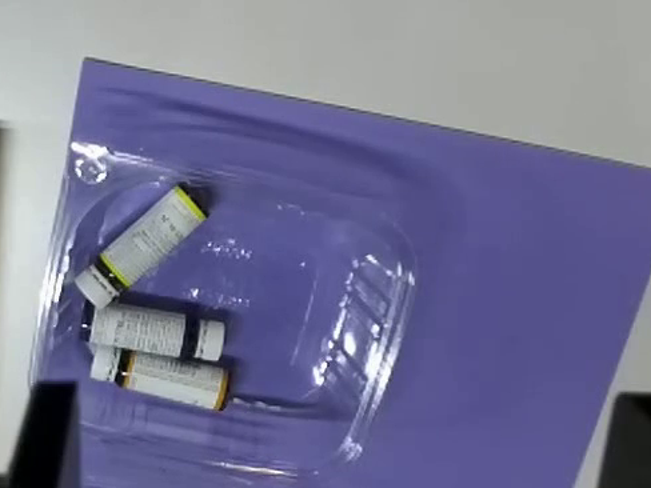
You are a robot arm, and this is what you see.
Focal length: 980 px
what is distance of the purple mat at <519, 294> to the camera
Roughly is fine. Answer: about 58 centimetres
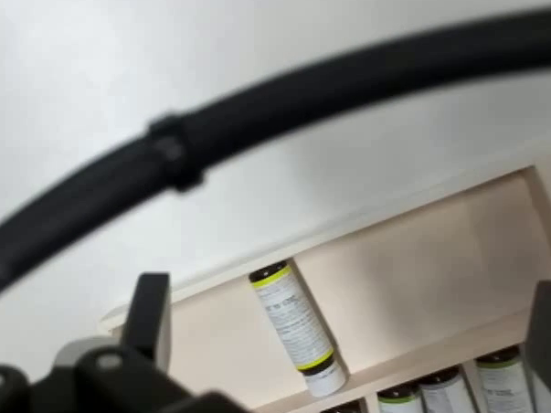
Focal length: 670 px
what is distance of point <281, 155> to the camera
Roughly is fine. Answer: about 39 centimetres
